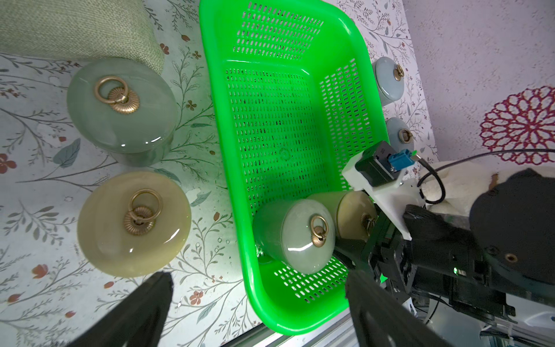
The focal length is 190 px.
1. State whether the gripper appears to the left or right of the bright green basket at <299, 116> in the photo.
left
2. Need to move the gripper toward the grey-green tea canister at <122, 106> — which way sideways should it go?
left
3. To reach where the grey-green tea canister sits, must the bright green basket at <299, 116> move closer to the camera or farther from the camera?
closer
